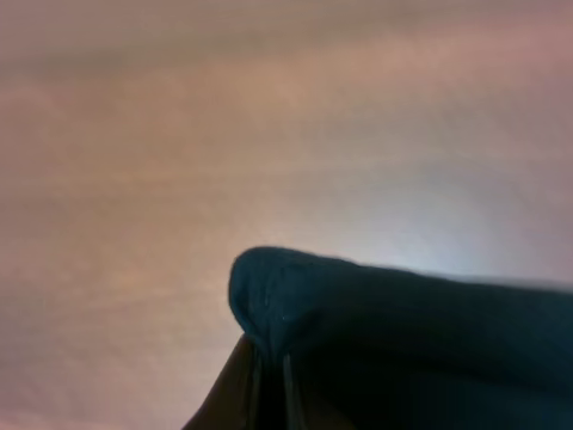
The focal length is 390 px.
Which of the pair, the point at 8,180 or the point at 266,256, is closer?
the point at 266,256

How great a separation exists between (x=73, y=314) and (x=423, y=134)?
1.084 ft

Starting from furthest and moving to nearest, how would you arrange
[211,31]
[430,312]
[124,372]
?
[211,31] > [124,372] > [430,312]

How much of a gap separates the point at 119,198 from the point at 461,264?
293 millimetres

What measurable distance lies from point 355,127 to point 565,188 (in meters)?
0.16

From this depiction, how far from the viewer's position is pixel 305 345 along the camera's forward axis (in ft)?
0.94

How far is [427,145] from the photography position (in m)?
0.32

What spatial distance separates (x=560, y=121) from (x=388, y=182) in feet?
0.45

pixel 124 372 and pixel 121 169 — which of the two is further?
pixel 121 169

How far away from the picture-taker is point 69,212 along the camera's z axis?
0.36 meters

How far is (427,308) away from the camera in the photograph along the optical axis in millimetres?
276

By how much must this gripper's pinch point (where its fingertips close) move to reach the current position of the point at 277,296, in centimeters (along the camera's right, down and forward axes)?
(-0.3, 2.8, 20.3)

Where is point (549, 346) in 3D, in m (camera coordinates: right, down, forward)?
(0.172, 0.086, 0.259)

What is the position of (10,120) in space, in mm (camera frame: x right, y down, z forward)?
(-308, -106, 414)

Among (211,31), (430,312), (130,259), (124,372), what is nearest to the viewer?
(430,312)

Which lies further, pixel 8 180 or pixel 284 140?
pixel 8 180

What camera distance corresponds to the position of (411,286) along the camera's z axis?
0.28 meters

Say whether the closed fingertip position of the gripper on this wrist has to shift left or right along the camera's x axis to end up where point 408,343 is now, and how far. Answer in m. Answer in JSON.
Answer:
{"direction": "right", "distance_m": 0.089}

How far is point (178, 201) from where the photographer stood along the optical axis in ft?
1.12

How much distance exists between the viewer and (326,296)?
291mm

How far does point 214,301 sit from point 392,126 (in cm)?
20.5

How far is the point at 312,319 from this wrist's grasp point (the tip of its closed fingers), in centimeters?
20.0

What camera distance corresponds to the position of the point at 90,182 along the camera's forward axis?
0.37 meters

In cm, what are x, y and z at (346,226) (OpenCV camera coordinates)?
(4.7, 0.9, 30.6)

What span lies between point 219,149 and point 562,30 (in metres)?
0.30

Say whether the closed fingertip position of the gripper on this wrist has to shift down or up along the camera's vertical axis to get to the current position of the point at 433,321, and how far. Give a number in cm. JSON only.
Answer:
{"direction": "down", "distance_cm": 4.0}

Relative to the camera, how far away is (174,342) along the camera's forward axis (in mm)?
300
